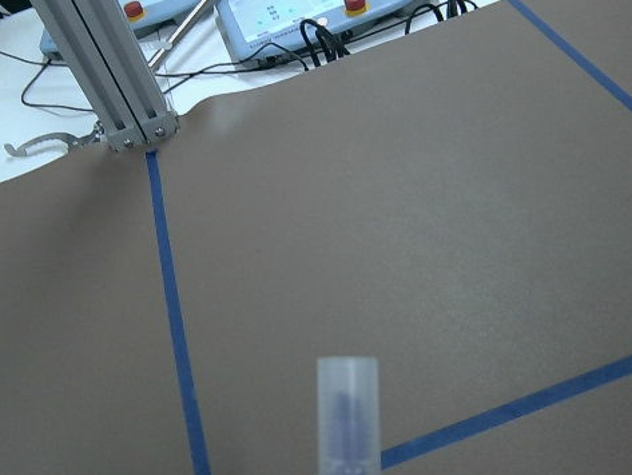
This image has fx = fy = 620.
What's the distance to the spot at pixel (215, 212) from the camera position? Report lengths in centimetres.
The spot at pixel (215, 212) appears at a camera distance of 52.7 cm.
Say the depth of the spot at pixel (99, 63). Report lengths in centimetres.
From the look of it, the spot at pixel (99, 63) is 53.4 cm from the camera.
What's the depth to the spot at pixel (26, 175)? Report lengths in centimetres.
The depth of the spot at pixel (26, 175) is 62.2 cm.
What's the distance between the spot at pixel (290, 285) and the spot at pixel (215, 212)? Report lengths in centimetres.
The straight-line distance between the spot at pixel (290, 285) and the spot at pixel (215, 212) is 11.2 cm.
